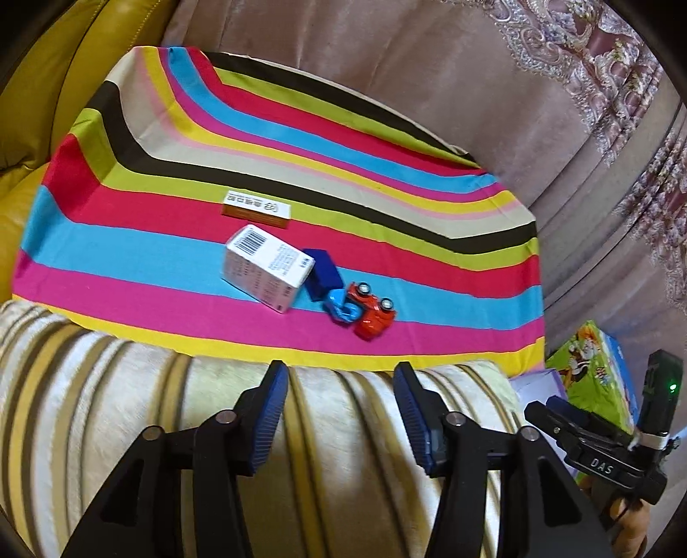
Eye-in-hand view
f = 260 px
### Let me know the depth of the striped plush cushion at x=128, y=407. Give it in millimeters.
It's 84 millimeters away.

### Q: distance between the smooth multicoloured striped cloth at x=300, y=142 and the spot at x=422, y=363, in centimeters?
46.9 centimeters or so.

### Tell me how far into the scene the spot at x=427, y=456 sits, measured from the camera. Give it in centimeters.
Close to 6.4 centimeters.

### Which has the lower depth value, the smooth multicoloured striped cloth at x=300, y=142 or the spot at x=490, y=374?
The spot at x=490, y=374 is closest.

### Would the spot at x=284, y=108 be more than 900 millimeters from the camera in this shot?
Nope

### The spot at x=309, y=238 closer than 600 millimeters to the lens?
Yep

